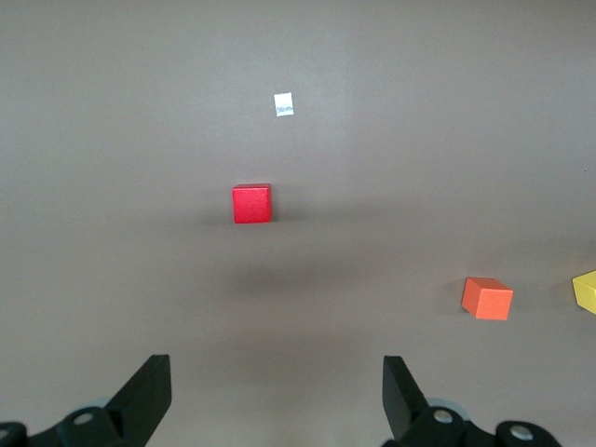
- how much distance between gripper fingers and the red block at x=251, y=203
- Around 13.5 inches.
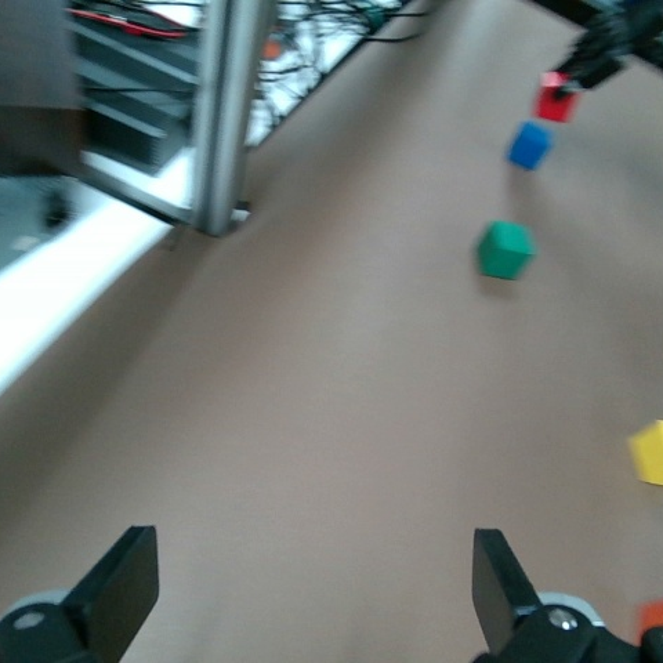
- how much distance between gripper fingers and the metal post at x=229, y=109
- Around 15.2 inches.
